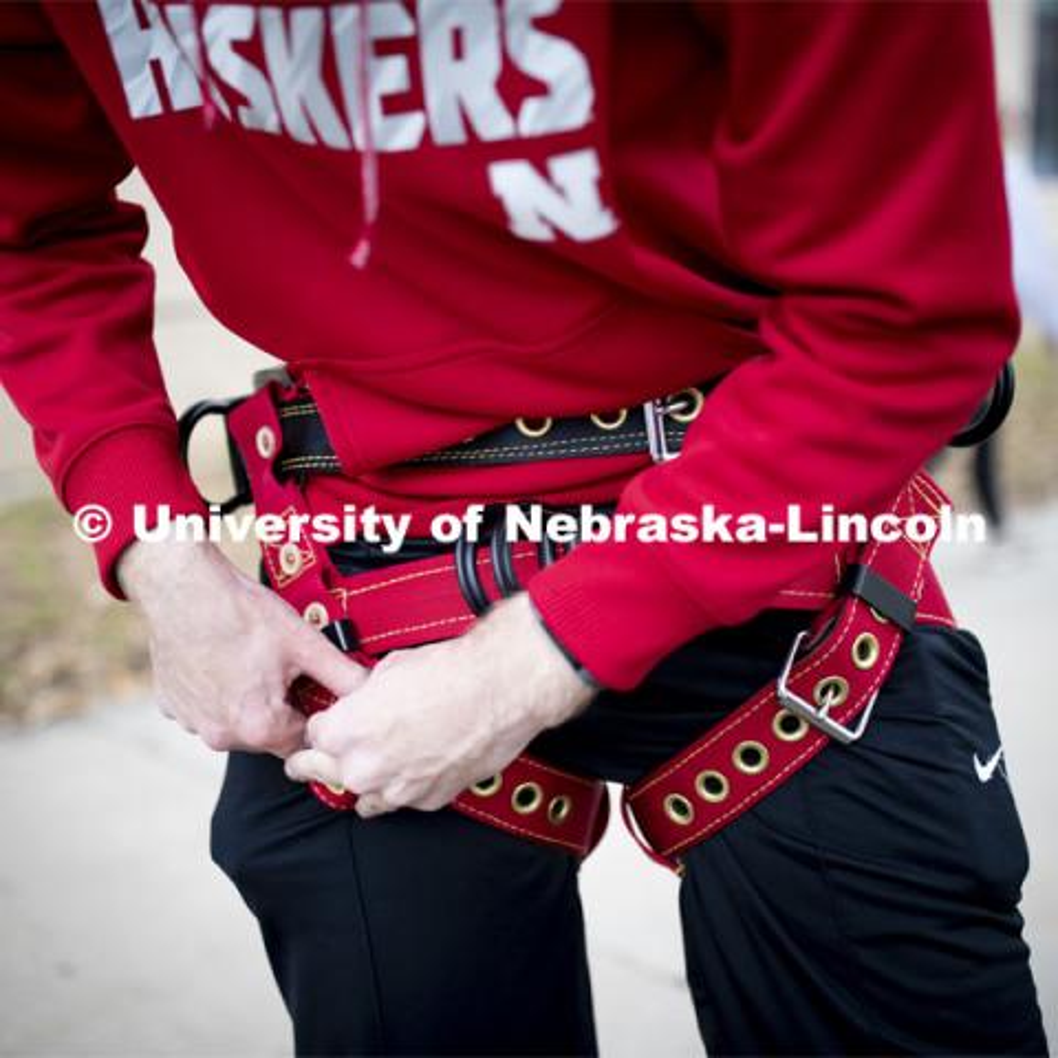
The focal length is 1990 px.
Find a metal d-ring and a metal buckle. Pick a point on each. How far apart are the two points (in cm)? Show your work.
Metal d-ring: at (472, 563), depth ≈ 120.6 cm
Metal buckle: at (818, 710), depth ≈ 116.8 cm
Difference across the image ≈ 22.2 cm
Depth difference = 120.6 − 116.8 = 3.8 cm
Distance = √(difference across the image² + depth difference²) = √(22.2² + 3.8²) = 22.5 cm
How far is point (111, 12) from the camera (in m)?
1.184
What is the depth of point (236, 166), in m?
1.172
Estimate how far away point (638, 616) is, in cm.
107.1
